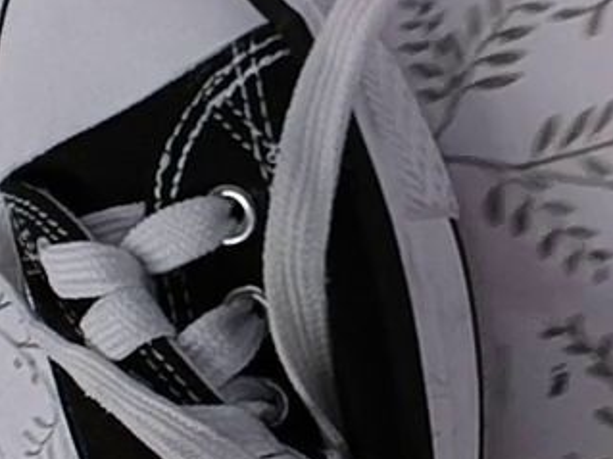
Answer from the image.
1. When you look at this picture and think about how far things are from the camera, which would you say is nearer, point (43, 436) or point (535, 312)?
point (535, 312)
2. What is the depth value of point (556, 143) in mm?
104 mm
3. How far does the camera sit from point (31, 446) in mm?
207 mm
4. Of point (33, 448) and point (600, 139), which has the smaller depth?
point (600, 139)
5. Estimate how far from the lens point (473, 342) is. (in mm)
102 mm
